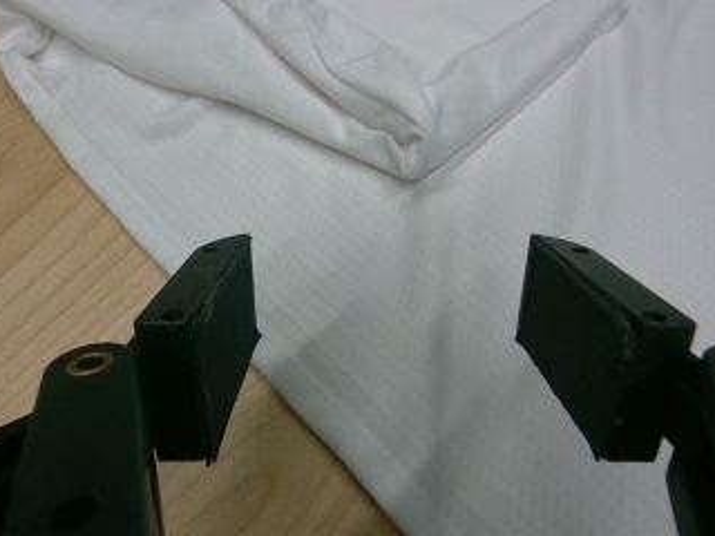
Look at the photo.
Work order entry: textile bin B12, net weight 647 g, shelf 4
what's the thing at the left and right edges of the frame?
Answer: black gripper fingers
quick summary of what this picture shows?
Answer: A gripper's two black fingers are open above a white, partly folded piece of fabric lying on a light wood surface.
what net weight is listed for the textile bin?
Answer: The listed net weight is 647 g.
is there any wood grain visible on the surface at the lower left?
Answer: yes, light wood grain
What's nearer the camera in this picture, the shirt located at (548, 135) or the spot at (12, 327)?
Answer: The spot at (12, 327).
